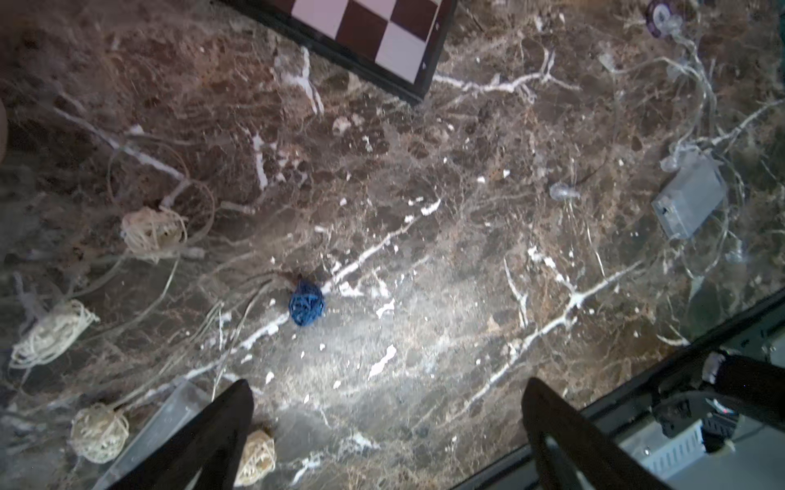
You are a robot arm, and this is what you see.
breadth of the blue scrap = 1.0 inches.
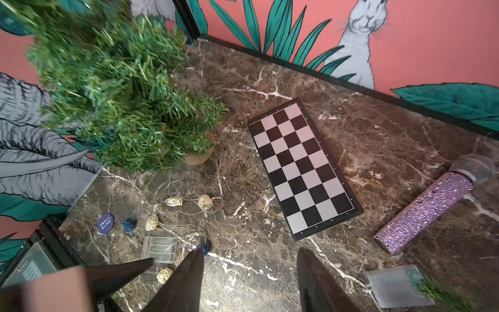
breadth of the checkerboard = 5.6 inches.
